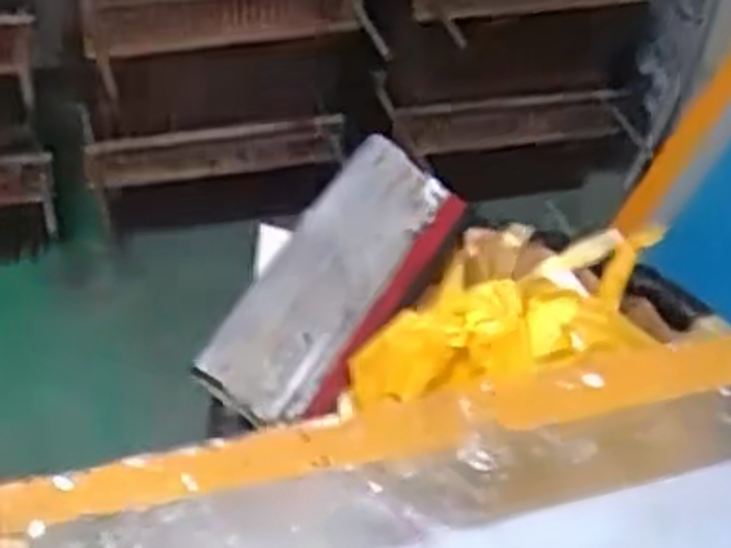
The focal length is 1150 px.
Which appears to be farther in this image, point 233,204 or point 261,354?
point 233,204

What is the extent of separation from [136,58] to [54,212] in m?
0.296

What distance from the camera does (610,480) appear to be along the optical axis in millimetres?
562

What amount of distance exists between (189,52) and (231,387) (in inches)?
35.80

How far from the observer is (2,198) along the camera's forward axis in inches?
69.92

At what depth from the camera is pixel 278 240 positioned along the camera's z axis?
3.438 feet

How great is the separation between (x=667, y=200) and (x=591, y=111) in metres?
0.451

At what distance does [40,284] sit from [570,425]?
141.0 cm

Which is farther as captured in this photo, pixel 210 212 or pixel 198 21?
pixel 210 212

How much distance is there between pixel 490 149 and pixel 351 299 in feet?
3.520

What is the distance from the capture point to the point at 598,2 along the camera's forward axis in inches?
75.45

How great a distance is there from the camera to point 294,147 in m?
1.863

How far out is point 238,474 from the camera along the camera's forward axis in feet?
1.774

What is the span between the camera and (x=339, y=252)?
42.33 inches

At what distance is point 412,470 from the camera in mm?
550

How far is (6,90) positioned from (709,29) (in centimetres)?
125.5

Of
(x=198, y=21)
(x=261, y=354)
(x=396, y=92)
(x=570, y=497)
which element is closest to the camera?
(x=570, y=497)

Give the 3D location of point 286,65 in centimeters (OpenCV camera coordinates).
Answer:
(-12.4, -32.5, 179.3)

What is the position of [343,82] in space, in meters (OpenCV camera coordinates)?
(-0.036, -0.309, 1.858)

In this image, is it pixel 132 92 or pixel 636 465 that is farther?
pixel 132 92

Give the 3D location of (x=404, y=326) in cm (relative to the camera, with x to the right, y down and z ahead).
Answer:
(3.2, 4.3, 95.5)

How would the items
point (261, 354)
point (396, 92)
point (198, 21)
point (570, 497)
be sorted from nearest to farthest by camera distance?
point (570, 497), point (261, 354), point (198, 21), point (396, 92)

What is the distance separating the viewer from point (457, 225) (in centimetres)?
114.2
